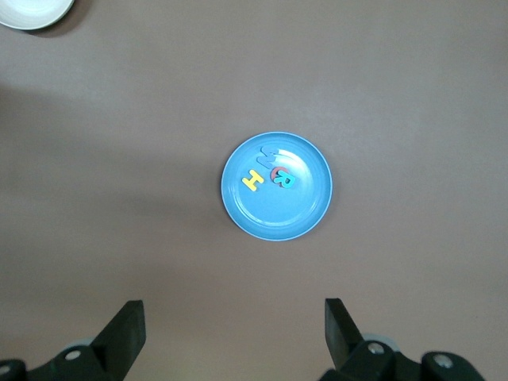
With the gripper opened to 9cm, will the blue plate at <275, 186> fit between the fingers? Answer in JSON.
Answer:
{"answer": false}
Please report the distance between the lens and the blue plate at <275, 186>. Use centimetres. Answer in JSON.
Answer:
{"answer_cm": 56.5}
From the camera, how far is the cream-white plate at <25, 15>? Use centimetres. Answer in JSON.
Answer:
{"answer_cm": 53.6}
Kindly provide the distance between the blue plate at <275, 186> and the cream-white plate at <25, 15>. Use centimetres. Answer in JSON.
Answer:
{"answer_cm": 53.3}
